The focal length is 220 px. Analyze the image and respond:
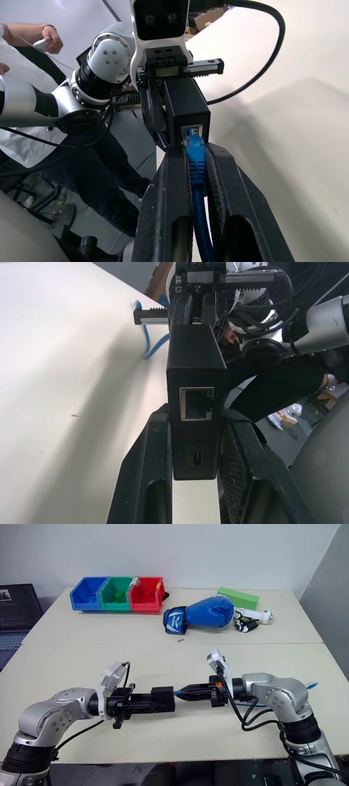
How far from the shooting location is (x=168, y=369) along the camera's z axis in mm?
71

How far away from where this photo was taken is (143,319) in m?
0.278

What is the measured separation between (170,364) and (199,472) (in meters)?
0.050

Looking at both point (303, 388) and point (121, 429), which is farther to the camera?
point (303, 388)

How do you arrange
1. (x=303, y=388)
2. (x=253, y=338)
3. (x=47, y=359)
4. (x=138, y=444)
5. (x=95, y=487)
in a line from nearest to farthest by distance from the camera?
(x=138, y=444) → (x=95, y=487) → (x=47, y=359) → (x=253, y=338) → (x=303, y=388)

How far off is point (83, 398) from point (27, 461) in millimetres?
85

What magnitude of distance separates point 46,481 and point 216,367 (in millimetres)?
153

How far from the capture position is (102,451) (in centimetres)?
19.6

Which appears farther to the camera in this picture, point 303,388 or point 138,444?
point 303,388

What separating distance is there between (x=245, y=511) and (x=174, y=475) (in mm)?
37

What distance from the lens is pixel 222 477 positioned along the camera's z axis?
86 millimetres

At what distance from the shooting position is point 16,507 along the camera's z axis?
134 mm

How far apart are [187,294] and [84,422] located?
0.148 metres

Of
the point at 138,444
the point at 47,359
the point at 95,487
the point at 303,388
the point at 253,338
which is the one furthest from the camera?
the point at 303,388

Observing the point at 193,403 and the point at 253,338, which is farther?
the point at 253,338

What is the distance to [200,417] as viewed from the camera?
76mm

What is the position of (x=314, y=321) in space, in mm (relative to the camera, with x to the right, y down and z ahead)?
(194, -100, 295)

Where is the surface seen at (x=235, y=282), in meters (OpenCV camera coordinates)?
(0.048, -0.087, 0.167)

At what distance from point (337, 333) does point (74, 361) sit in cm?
34.3

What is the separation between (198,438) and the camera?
3.19 inches

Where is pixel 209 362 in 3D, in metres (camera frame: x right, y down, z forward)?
(0.012, -0.011, 0.074)

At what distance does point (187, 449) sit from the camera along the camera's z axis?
0.276 feet

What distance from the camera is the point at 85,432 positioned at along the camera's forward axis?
200 mm
